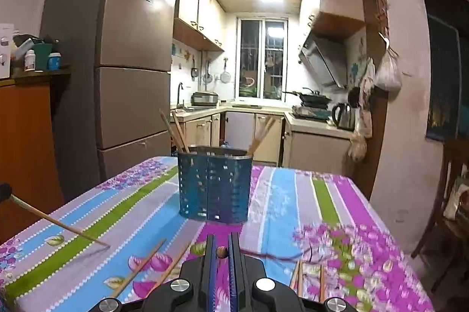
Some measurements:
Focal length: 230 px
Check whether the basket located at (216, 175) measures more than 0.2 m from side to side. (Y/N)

N

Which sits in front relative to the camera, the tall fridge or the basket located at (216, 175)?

the basket

